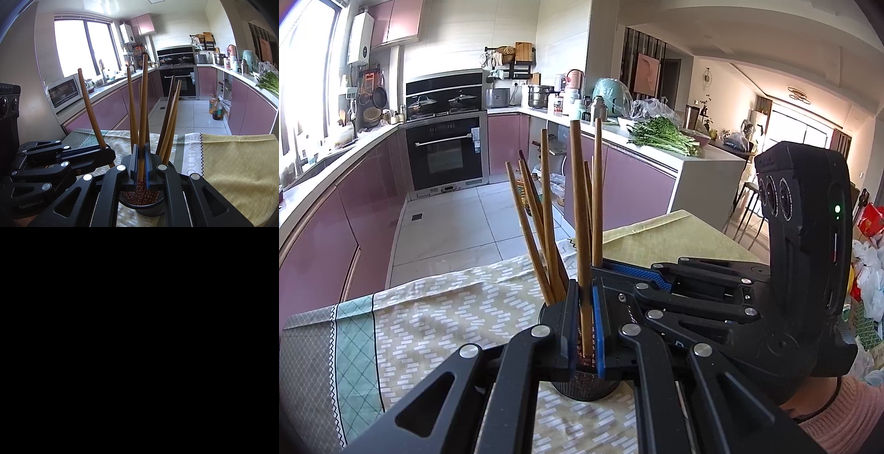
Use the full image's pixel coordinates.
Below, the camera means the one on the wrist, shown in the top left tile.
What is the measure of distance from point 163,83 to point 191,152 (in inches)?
89.28

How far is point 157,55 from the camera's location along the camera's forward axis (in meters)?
2.363

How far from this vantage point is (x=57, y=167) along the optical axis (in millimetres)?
64

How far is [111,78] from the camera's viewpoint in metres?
1.634

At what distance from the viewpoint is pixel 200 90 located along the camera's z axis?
2008mm

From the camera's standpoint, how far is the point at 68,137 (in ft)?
1.568

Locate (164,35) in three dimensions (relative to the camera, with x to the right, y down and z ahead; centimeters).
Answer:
(63.3, -214.5, 203.9)

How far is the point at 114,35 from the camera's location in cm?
178.8

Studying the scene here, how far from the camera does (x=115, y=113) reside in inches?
42.64

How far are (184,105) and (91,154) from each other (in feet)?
7.317

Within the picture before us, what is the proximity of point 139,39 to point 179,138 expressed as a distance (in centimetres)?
294.0

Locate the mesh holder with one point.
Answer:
(142, 207)

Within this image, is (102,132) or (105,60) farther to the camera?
(105,60)

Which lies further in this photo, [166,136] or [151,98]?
[151,98]

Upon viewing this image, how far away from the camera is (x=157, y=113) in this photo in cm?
202.8

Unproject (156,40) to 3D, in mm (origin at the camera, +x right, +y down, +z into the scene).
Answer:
(434, -2074, 2187)

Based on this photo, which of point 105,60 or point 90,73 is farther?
point 105,60

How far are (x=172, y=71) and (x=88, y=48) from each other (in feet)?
5.655
